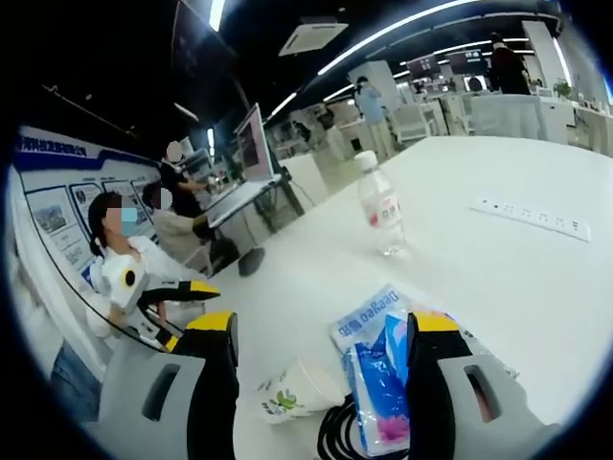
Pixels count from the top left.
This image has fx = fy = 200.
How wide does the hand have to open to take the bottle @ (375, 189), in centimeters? 5.4 cm
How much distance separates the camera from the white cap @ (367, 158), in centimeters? 26.6 cm
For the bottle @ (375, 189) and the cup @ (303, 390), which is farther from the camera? the bottle
